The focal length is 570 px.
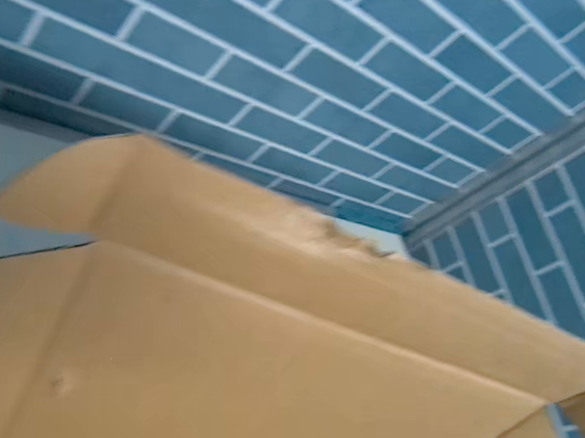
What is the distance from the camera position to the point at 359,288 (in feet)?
0.778

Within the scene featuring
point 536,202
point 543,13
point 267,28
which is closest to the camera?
point 267,28

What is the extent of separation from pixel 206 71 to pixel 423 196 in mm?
454

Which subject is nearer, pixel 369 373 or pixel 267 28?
pixel 369 373

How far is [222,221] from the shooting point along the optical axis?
0.203 meters

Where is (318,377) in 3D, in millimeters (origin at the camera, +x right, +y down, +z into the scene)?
(11, 74, 277)

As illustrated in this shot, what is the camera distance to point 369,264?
0.228m

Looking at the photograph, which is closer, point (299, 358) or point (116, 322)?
point (116, 322)

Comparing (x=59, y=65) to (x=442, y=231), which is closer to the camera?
(x=59, y=65)

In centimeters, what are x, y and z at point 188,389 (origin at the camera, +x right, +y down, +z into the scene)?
(-5.1, 7.8, 26.5)

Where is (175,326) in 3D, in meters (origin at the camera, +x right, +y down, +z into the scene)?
(-0.051, 0.044, 0.236)

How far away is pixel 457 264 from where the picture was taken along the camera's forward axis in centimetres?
90.0

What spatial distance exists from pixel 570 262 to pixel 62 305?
2.413 ft

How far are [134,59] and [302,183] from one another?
1.006 feet

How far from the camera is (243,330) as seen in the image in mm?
246

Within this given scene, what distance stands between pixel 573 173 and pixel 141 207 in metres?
0.754

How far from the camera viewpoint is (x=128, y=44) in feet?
1.584

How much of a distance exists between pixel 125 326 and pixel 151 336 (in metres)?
0.013

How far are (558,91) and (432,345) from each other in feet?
1.855

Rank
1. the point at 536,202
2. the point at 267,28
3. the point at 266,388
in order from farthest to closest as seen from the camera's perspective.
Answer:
the point at 536,202
the point at 267,28
the point at 266,388

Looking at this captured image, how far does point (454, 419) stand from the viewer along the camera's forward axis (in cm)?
32.1

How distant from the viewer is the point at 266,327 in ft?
0.810

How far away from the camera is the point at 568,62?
0.697 meters
